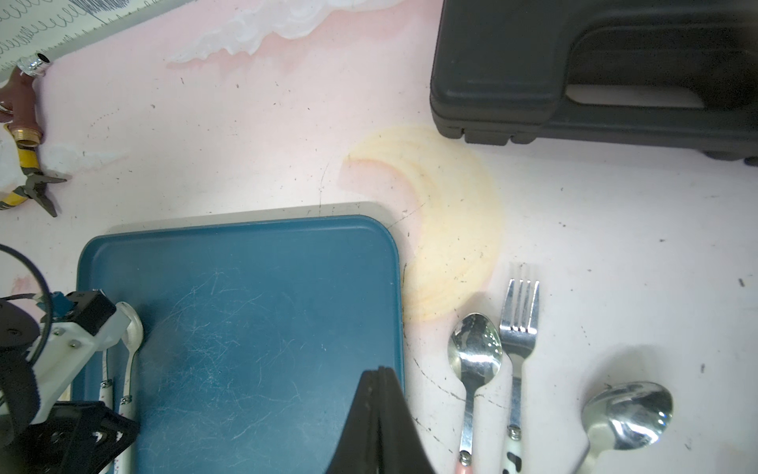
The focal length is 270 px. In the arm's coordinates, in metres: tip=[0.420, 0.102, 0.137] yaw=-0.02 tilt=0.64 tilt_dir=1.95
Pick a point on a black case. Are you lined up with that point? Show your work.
Black case: pixel (512, 61)
Going straight down, the gripper lands at: (418, 321)
Offset right in the picture ≈ 0.060 m
Offset up in the picture ≈ 0.142 m
Picture right, in the arm's axes = (cos(yaw), sin(yaw)) = (cos(-0.02), sin(-0.02)) = (1.000, -0.020)
Picture up, in the arm's axes = (-sin(yaw), cos(yaw)) = (0.020, 1.000)
Move = offset right × picture right + offset up × picture up = 0.060 × (1.000, -0.020) + 0.142 × (0.020, 1.000) = (0.063, 0.141) m
Goal = tip + move = (0.420, 0.102) + (0.063, 0.141) = (0.483, 0.243) m
Distance to move = √(0.063² + 0.141²) = 0.154 m
Lined up (within 0.02 m)? 0.154 ≥ 0.02, so no
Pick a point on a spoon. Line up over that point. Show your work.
Spoon: pixel (131, 328)
Going straight down, the gripper lands at: (418, 321)
Offset right in the picture ≈ -0.300 m
Offset up in the picture ≈ -0.023 m
Picture right, in the arm's axes = (cos(yaw), sin(yaw)) = (cos(-0.02), sin(-0.02)) = (1.000, -0.020)
Picture up, in the arm's axes = (-sin(yaw), cos(yaw)) = (0.020, 1.000)
Move = offset right × picture right + offset up × picture up = -0.300 × (1.000, -0.020) + (-0.023) × (0.020, 1.000) = (-0.300, -0.017) m
Goal = tip + move = (0.420, 0.102) + (-0.300, -0.017) = (0.120, 0.085) m
Distance to move = √((-0.300)² + (-0.017)²) = 0.300 m
Already lined up (within 0.02 m)? 0.300 ≥ 0.02, so no
